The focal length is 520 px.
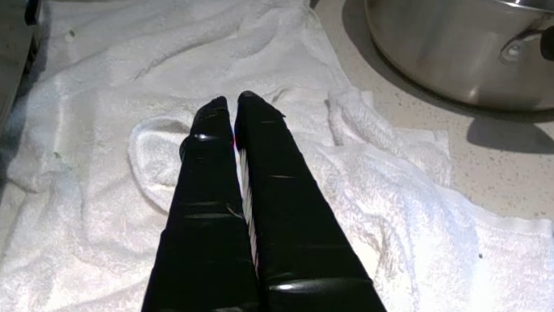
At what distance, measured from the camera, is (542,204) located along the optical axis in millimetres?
444

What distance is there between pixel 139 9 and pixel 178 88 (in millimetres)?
124

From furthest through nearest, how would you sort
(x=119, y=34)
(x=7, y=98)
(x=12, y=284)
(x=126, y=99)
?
(x=119, y=34) → (x=126, y=99) → (x=7, y=98) → (x=12, y=284)

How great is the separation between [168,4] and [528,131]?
0.365 metres

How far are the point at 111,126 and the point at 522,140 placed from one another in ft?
1.182

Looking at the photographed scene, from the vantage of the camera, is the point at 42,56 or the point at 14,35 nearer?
the point at 14,35

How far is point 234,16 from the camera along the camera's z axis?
1.738 ft

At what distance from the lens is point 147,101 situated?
0.435m

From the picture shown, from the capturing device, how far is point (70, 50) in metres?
0.471

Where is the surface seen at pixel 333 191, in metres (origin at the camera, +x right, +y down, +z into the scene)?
(0.036, 0.024, 0.364)

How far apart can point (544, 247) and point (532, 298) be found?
46mm

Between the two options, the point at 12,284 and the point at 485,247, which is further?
the point at 485,247

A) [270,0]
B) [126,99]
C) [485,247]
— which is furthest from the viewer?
[270,0]

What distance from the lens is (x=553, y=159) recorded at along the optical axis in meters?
0.482

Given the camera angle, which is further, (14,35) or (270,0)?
(270,0)

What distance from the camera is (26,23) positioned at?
395 millimetres

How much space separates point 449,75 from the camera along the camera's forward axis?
482 mm

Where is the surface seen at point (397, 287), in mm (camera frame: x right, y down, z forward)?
(68, 76, 317)

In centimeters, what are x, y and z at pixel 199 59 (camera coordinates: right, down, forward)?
(-7.6, -9.3, 49.0)

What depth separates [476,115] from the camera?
50.7cm

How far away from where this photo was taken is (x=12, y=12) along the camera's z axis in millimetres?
362

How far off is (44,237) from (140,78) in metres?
0.180

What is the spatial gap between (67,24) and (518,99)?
0.429 m
